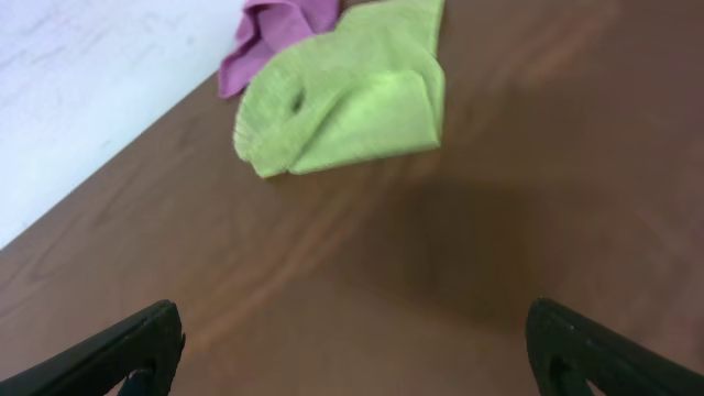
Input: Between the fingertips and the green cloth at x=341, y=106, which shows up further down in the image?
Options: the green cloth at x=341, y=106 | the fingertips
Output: the fingertips
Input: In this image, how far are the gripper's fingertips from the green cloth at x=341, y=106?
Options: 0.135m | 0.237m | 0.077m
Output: 0.237m
